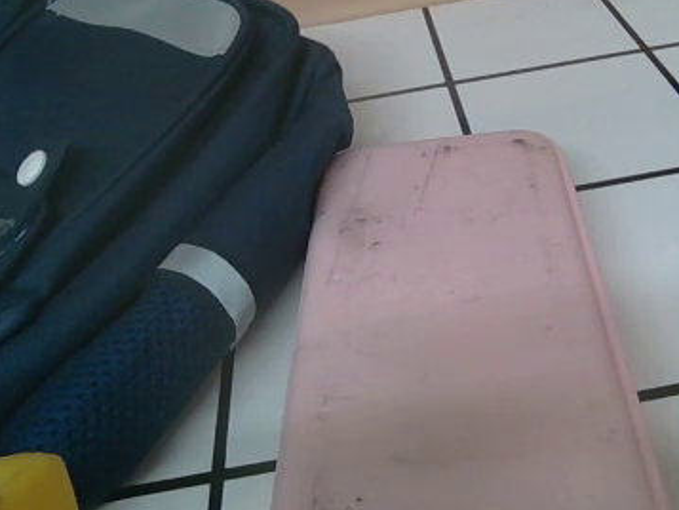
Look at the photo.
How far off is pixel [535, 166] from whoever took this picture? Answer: 10.0 in
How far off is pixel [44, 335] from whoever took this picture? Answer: 8.9 in
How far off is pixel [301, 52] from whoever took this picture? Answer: 12.2 in
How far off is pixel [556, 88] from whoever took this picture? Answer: 13.5 in
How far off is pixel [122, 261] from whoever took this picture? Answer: 9.7 in
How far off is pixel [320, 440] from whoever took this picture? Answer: 7.3 in
